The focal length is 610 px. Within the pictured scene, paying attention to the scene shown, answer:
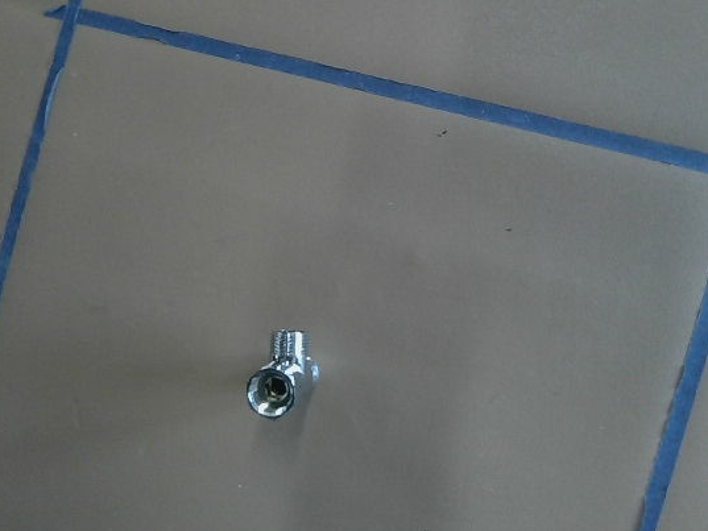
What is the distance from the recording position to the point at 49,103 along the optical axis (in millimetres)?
378

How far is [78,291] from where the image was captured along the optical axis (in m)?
0.375

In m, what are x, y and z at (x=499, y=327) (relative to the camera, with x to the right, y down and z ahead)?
(0.079, 0.034, 0.332)

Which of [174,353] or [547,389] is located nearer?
[547,389]

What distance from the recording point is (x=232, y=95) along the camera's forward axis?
1.175 feet

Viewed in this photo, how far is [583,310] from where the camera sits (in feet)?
1.063

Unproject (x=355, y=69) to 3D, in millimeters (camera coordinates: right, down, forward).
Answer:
(1, -112, 346)

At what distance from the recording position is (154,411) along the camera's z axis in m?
0.366

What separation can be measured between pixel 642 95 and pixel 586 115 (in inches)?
1.20

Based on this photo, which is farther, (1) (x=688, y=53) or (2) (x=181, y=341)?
(2) (x=181, y=341)

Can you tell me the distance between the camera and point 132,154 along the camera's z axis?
36.9 cm

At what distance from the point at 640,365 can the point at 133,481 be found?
0.295 m

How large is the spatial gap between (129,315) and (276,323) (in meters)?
0.091

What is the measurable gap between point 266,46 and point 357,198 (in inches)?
4.13

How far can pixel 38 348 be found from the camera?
0.379 m

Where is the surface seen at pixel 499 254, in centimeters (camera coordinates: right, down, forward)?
(7.9, -0.6, 33.2)

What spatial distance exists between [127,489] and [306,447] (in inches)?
4.47

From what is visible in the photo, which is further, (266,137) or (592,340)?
(266,137)

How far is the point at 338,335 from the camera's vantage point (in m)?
0.347

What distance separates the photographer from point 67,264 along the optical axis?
1.233ft

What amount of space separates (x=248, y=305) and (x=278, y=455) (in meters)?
0.088
